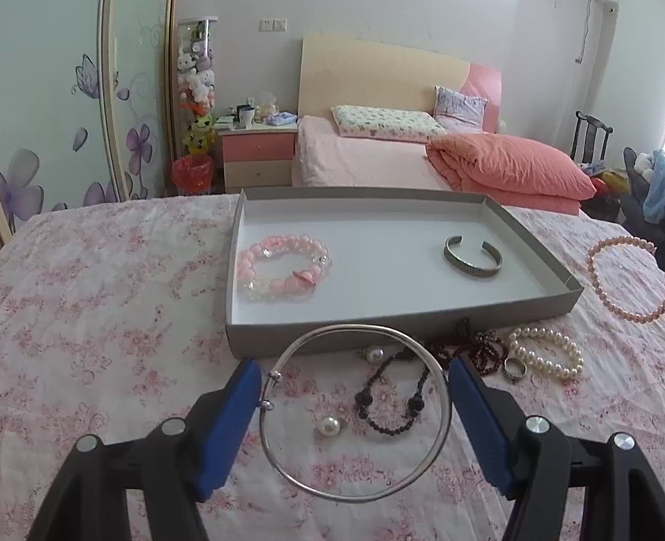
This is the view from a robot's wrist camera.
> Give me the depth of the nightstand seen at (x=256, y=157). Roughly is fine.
1.8 meters.
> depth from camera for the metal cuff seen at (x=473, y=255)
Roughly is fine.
0.3 meters.
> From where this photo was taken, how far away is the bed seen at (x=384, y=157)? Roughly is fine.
1.5 meters.
